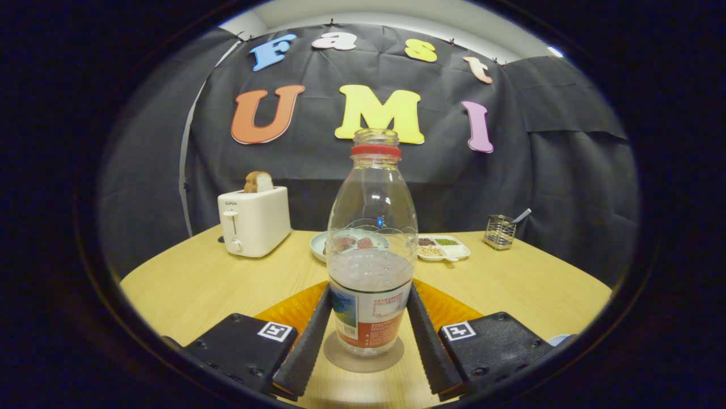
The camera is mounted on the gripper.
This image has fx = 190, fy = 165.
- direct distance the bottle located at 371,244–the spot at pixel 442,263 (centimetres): 33.2
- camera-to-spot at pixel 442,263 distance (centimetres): 37.2
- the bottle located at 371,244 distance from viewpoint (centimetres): 10.3
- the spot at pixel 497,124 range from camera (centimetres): 69.1
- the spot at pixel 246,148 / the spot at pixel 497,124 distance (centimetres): 116.6
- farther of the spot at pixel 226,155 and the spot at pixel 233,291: spot at pixel 226,155
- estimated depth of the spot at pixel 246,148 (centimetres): 56.0
